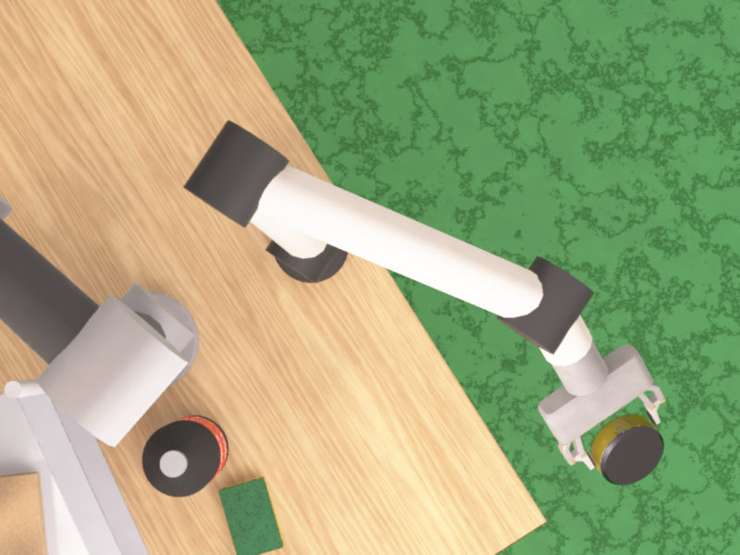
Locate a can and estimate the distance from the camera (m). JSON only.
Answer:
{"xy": [627, 450], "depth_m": 2.215}

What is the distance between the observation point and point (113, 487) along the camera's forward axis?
242.6 cm

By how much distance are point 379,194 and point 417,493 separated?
40.98 inches

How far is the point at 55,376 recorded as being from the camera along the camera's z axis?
1.741 meters

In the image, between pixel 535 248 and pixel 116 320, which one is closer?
pixel 116 320

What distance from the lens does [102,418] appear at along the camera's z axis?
5.692 ft

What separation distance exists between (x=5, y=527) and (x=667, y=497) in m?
1.670

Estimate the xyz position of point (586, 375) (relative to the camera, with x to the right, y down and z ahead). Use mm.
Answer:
(246, 110, 2117)

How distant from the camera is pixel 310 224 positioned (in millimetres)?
1924

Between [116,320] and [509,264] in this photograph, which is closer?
[116,320]

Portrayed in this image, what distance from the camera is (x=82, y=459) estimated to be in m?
2.426

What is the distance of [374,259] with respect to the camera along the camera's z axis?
6.465 feet

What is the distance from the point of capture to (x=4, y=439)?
79.35 inches

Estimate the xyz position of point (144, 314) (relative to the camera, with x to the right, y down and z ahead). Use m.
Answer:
(-0.269, 0.044, 2.233)

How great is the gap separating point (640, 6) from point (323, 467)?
1337mm

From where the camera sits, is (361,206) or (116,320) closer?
(116,320)

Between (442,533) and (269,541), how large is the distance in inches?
8.91

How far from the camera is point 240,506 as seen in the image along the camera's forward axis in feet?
7.900
